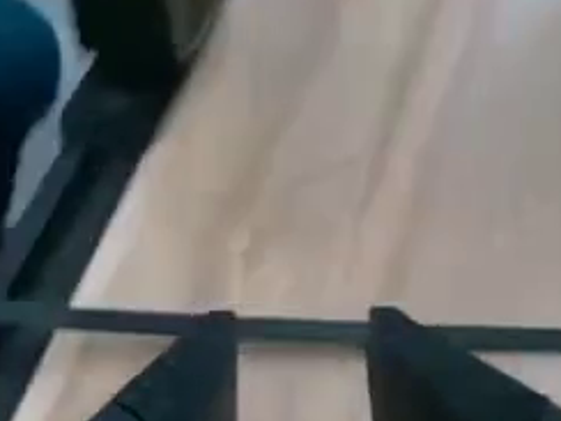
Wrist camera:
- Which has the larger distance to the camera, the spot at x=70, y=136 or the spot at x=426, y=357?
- the spot at x=70, y=136
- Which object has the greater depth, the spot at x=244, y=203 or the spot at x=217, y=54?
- the spot at x=217, y=54
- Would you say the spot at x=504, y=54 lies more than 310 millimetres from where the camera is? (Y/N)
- N
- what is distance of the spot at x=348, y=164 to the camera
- 177 millimetres
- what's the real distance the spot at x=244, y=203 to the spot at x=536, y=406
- 101 millimetres
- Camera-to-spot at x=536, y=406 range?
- 75 millimetres
